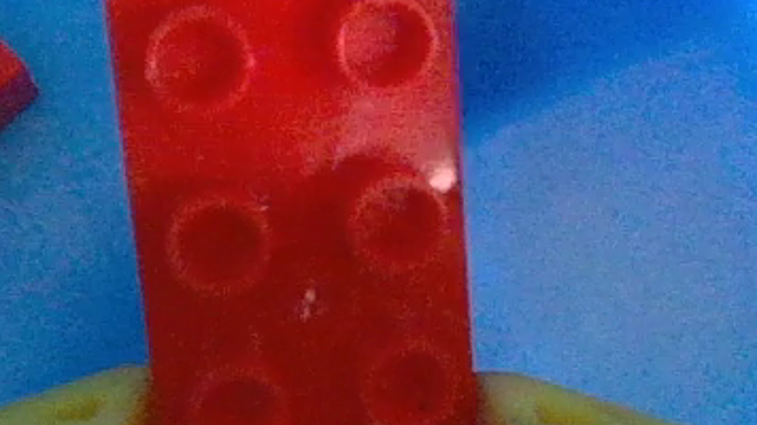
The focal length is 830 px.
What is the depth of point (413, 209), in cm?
7.9
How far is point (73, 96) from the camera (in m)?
0.152
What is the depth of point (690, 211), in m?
0.069
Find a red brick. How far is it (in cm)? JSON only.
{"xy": [307, 241], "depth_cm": 7.9}
